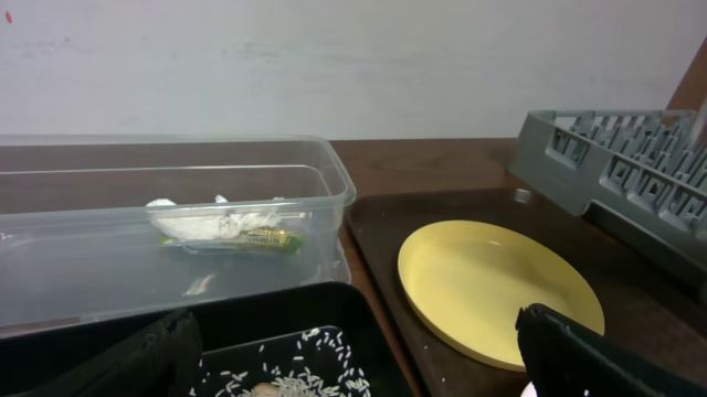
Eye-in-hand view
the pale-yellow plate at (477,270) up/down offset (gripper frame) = 15.6 centimeters down.
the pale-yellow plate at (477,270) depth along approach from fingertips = 22.8 centimeters.
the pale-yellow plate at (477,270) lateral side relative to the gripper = Right.
